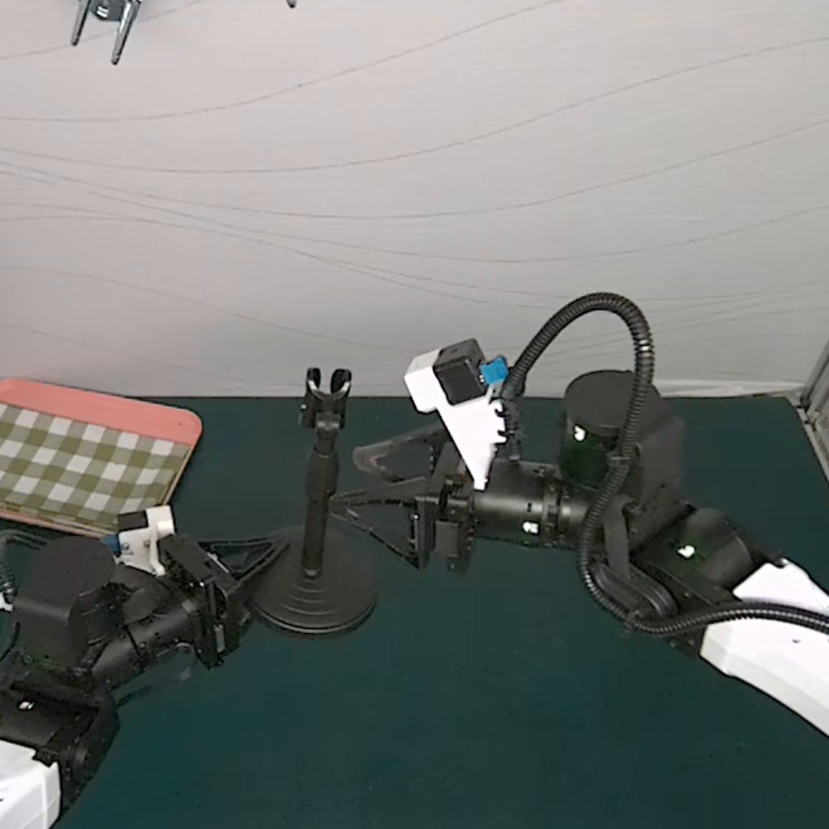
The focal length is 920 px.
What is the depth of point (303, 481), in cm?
67.3
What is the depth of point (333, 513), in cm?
64.5
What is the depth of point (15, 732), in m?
0.600
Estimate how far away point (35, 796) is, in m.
0.558
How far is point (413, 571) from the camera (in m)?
0.628
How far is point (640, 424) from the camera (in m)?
0.540
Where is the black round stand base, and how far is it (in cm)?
(301, 606), 72.4 cm
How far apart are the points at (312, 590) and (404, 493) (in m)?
0.161
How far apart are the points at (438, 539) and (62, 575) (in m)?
0.251
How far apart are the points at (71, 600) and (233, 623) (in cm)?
15.6
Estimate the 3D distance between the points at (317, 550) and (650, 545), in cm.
26.3
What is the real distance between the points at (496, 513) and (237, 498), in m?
0.578
